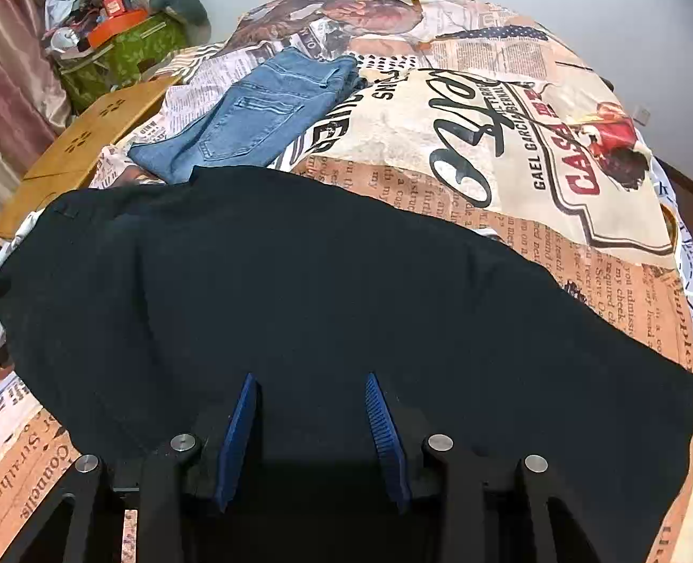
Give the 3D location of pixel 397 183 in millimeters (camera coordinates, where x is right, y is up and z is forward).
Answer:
(41, 77, 250)

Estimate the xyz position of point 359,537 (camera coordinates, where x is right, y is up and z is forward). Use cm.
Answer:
(0.8, -9.9, 10.1)

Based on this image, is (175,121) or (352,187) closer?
(352,187)

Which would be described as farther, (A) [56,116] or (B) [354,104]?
(A) [56,116]

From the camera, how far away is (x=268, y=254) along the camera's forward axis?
0.591ft

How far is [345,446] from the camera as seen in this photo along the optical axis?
0.122m

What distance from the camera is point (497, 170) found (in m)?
0.253

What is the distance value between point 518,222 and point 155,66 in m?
1.128

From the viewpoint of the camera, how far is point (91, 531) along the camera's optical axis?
37mm

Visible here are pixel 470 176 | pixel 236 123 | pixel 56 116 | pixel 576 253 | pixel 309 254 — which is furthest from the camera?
pixel 56 116

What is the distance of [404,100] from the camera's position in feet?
1.003

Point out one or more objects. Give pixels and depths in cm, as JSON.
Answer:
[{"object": "folded blue jeans", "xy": [260, 113], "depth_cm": 39.5}, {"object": "newsprint bedspread", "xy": [531, 161], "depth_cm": 24.9}, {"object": "black pants", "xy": [318, 289], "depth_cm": 16.6}]

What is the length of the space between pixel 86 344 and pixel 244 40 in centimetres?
64.3

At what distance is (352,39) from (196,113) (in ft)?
0.991

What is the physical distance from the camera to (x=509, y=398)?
0.134m

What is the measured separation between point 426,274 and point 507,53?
48.2cm

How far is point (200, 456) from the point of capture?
6.9 centimetres

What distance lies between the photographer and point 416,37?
0.460 metres
